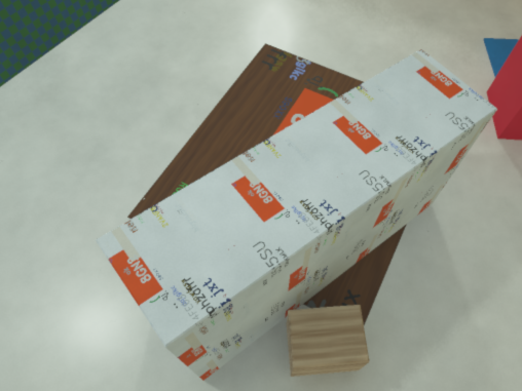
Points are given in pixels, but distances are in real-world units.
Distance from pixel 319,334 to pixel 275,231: 98 millimeters
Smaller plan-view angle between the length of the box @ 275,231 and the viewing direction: 55 deg
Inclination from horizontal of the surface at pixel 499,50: 0 deg
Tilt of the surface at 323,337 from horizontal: 0 deg
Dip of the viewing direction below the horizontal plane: 58 deg
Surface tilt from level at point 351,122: 0 deg
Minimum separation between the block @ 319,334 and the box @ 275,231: 5 millimeters
